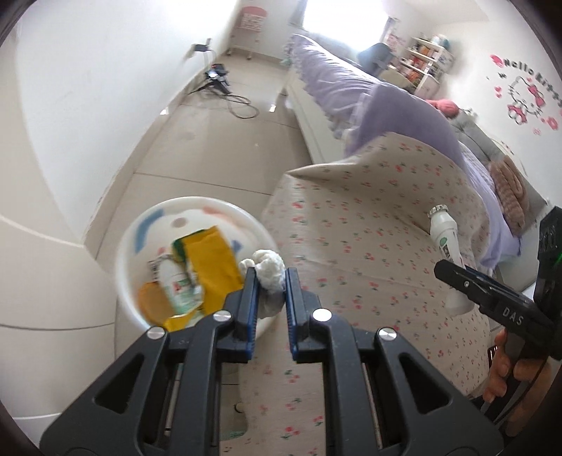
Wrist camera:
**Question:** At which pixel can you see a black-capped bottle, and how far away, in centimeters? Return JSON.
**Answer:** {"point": null, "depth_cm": null}

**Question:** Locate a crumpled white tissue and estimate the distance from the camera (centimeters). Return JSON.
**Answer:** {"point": [270, 272], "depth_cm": 10.7}

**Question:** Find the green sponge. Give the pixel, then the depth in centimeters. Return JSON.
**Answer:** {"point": null, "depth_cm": null}

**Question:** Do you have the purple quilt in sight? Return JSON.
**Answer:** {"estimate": true}

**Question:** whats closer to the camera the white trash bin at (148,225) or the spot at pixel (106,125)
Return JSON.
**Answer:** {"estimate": "white trash bin at (148,225)"}

